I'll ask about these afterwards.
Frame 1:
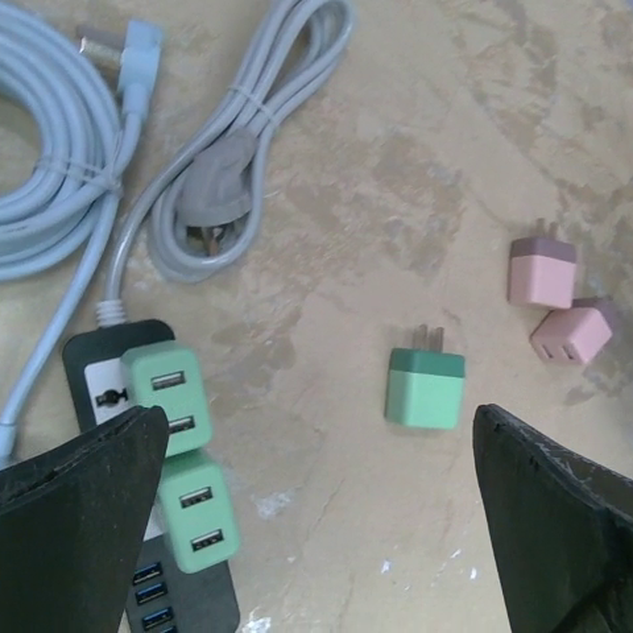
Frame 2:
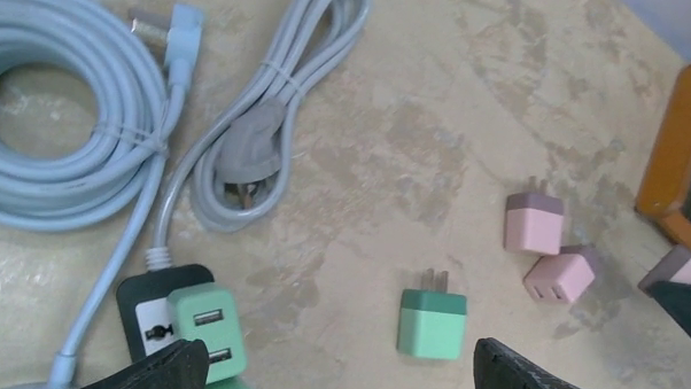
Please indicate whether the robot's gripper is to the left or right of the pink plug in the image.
Left
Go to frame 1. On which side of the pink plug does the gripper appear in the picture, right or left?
Left
